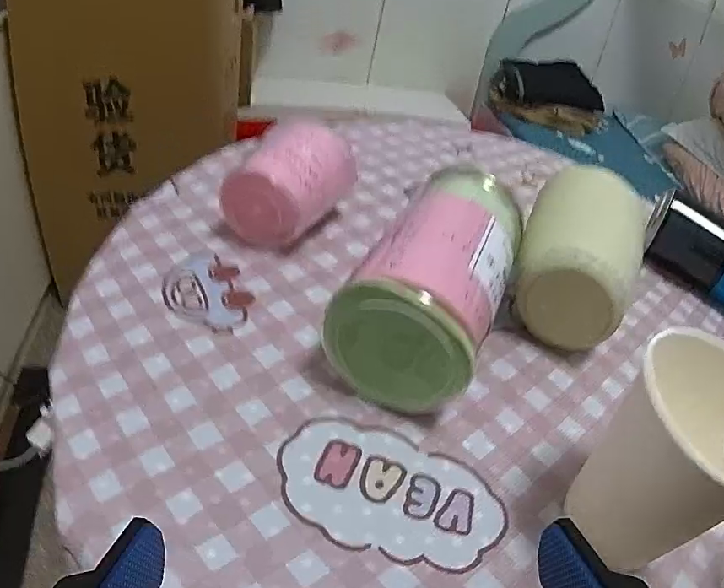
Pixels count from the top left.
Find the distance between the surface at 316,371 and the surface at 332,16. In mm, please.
1586 millimetres
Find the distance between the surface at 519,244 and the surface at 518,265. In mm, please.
16 millimetres
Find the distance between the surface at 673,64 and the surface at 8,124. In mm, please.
2159 millimetres
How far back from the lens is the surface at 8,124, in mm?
871 millimetres
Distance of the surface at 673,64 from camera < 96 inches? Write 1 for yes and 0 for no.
1
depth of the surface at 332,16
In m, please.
1.517 metres
